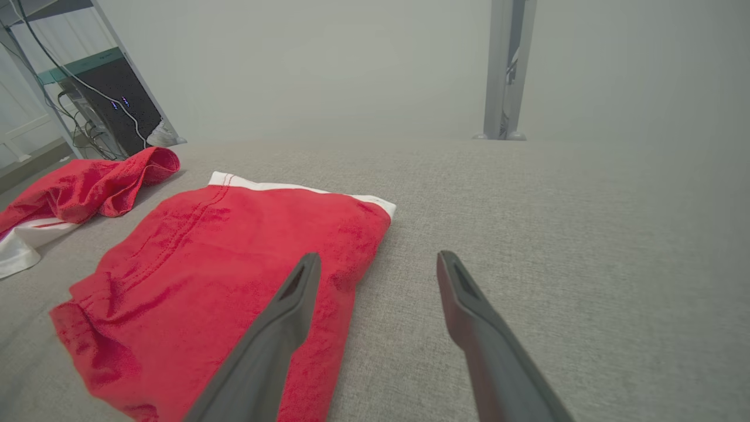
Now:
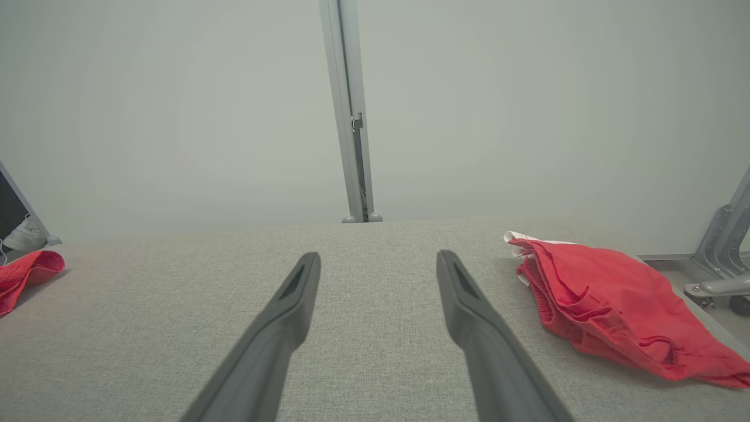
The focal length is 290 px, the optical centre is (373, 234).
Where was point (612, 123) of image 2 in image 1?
out of view
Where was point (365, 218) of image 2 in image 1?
[502, 136]
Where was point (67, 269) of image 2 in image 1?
[182, 170]
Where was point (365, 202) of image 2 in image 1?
[506, 116]
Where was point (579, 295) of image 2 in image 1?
out of view
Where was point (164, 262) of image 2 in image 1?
[278, 171]
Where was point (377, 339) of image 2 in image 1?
[613, 347]
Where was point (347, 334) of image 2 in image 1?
[554, 325]
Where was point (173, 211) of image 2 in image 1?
[284, 116]
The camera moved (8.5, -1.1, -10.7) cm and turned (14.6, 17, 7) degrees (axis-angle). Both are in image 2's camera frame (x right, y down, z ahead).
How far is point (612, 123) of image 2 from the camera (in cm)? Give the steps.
In image 1: out of view, so can't triangulate
Depth ≈ 64.7 cm
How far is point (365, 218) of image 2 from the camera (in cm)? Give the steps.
In image 1: (502, 136)
Lens distortion: small
Without the rotation = (502, 136) rotated by (-14.6, -17, -7) degrees = (398, 210)
Shift in x = 398 - 365 = 33 px
Pixels from centre = 398 - 373 = 25 px
Depth = (focal length * move right - pixels from centre * move ahead) / shift = (290 * 8.5 - 25 * (-10.7)) / 33 = (2465 - (-267.5)) / 33 = 2732.5 / 33 = 82.8 cm
